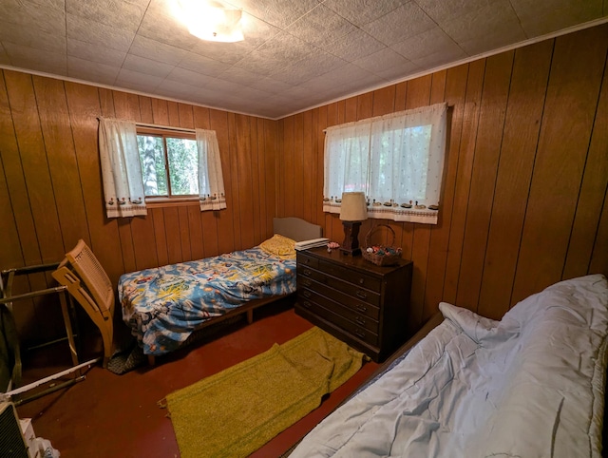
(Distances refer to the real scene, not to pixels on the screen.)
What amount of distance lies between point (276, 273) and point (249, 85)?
6.28 ft

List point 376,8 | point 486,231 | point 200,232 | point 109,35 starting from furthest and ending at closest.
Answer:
point 200,232
point 486,231
point 109,35
point 376,8

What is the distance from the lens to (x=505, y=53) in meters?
1.72

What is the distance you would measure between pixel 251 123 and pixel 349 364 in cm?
313

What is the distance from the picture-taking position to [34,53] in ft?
5.90

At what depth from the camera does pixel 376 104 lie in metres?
2.45

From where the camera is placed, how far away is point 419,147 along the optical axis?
7.09 feet

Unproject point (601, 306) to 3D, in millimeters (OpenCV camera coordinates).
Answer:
(1236, 321, 1033)

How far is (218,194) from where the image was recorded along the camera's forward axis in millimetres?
3193

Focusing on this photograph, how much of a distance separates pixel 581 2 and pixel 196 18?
78.2 inches

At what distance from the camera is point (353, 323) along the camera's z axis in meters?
2.26

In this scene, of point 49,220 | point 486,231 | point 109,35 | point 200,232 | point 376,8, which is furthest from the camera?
point 200,232

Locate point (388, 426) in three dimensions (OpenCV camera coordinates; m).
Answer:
(0.31, 0.73, 0.92)

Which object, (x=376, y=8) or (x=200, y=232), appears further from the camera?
(x=200, y=232)

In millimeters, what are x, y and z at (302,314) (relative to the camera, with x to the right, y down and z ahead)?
(-16, 952, 2787)

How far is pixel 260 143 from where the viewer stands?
3.56 meters

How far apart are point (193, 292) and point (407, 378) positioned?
1.82 metres

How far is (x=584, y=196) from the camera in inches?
60.3

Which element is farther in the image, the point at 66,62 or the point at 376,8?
the point at 66,62

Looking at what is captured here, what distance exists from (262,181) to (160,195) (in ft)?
4.39

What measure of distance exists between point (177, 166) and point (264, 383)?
2525 mm

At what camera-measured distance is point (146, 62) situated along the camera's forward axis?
1930mm

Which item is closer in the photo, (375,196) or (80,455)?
(80,455)
